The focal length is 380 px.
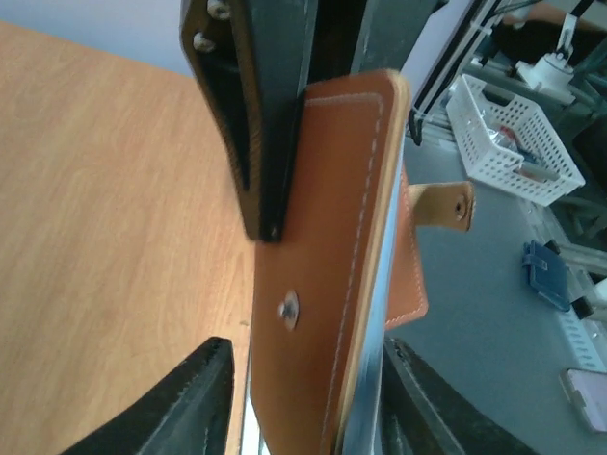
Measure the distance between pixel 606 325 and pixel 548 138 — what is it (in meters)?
0.411

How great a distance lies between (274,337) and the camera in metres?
0.102

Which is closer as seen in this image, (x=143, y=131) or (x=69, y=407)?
(x=69, y=407)

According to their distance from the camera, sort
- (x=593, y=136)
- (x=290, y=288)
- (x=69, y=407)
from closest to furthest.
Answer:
1. (x=290, y=288)
2. (x=69, y=407)
3. (x=593, y=136)

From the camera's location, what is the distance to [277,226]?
0.329 feet

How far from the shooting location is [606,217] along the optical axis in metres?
1.160

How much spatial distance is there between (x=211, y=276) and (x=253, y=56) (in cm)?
37.4

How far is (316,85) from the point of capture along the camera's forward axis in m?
0.086

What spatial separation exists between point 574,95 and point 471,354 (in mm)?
1171

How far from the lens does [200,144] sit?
0.563 m

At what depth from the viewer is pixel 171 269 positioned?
1.384 ft

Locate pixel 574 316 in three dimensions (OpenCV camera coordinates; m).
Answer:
(0.429, 0.142, 0.594)

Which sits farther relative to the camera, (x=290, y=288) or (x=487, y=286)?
(x=487, y=286)

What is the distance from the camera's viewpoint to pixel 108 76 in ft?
1.939

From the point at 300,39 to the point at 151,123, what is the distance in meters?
0.533

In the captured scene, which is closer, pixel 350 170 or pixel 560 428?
pixel 350 170

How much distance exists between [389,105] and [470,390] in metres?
0.479

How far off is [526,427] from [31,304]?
0.552 metres

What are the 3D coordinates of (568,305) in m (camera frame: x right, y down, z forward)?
(0.413, 0.121, 0.585)

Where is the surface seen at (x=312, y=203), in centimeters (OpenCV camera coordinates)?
(0.2, -0.5, 8.6)

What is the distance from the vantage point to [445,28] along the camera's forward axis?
25.59 inches

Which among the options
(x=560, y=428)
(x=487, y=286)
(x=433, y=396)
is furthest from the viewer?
(x=487, y=286)

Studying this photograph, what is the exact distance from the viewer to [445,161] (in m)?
0.748
